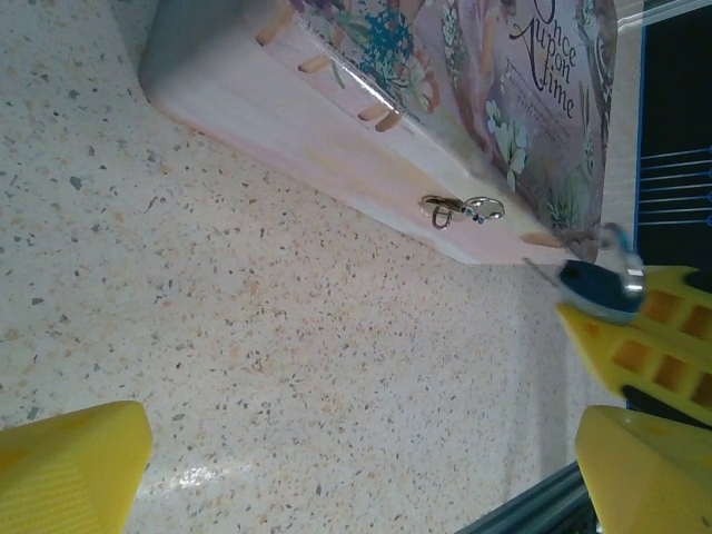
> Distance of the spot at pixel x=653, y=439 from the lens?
Looks like 0.073 metres.
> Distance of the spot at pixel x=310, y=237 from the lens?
Looks like 0.213 metres.
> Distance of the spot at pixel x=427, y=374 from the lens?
Looks like 0.282 metres.
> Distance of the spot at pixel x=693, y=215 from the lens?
Looks like 0.658 metres.
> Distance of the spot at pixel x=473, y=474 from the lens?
Looks like 0.327 metres.
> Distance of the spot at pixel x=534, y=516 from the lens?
Looks like 0.398 metres.
